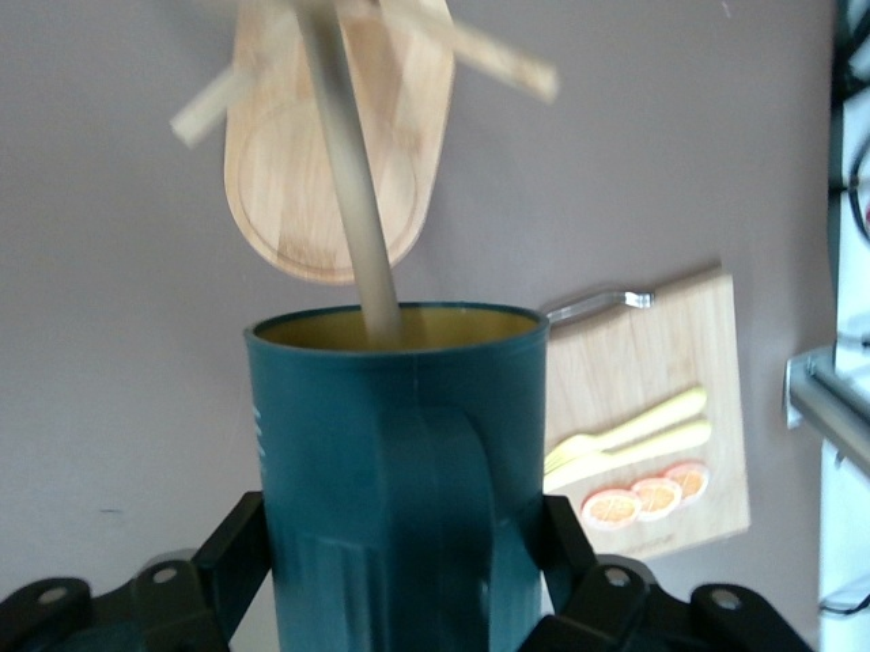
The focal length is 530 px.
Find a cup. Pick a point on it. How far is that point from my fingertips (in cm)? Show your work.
Where the fingertips would meet: at (406, 530), depth: about 16.4 cm
Cup: at (403, 454), depth: about 9.9 cm
Forward = object depth - fingertip depth = 9.9 - 16.4 = -6.5 cm
Right of the fingertips: about 0.3 cm
Down from the fingertips: about -3.9 cm
Total distance = sqrt(forward^2 + right^2 + down^2) = sqrt((-6.5)^2 + 0.3^2 + (-3.9)^2) = 7.6 cm
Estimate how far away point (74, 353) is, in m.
0.416
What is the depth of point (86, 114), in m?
0.331
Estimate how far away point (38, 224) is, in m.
0.363
